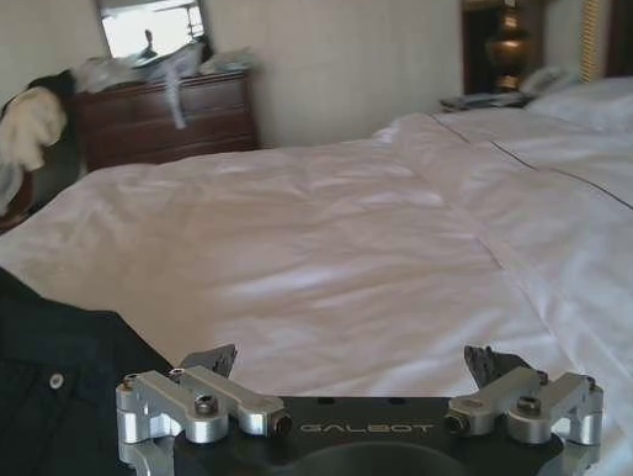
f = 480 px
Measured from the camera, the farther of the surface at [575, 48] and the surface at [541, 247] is the surface at [575, 48].
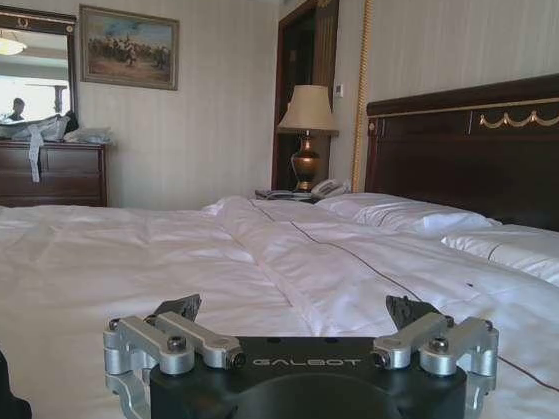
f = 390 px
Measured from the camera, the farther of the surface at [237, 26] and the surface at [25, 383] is the surface at [237, 26].
